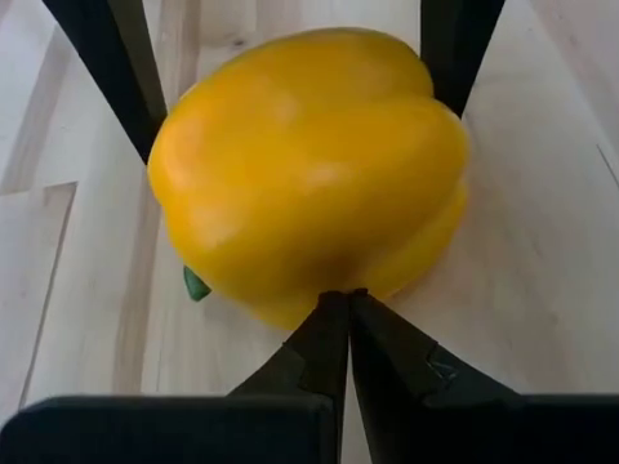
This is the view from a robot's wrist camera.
Prompt: Estimate the camera's range to the spot at column 543, row 54. I need it in m.
Response: 0.178 m

Prompt: How far away does the spot at column 124, row 93 sit from the point where this was shot (m)?
Response: 0.103 m

Prompt: Tell me the distance from the viewpoint to the spot at column 288, row 294. I need it in m.
Response: 0.100 m

Prompt: Which has the lower depth value, the spot at column 506, row 152 or the spot at column 265, row 135?
Response: The spot at column 265, row 135

Prompt: Which of the spot at column 341, row 317 or the spot at column 476, row 311 is the shorter distance from the camera?
Response: The spot at column 341, row 317

Prompt: how far between the spot at column 265, row 135 and the spot at column 341, row 317
I need it in m.
Response: 0.042 m

